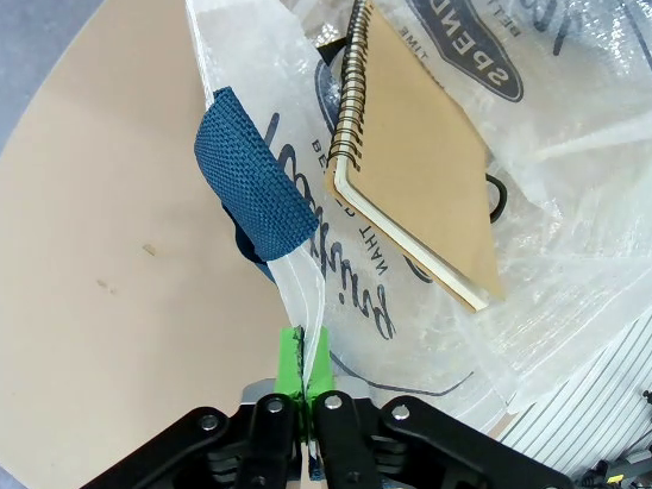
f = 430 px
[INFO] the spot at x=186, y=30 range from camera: 14 in
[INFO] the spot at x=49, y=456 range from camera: 15 in
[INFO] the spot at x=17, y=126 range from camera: 13 in
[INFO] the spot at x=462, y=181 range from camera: 11 in
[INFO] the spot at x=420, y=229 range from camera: 8 in
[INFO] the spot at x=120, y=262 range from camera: 14 in
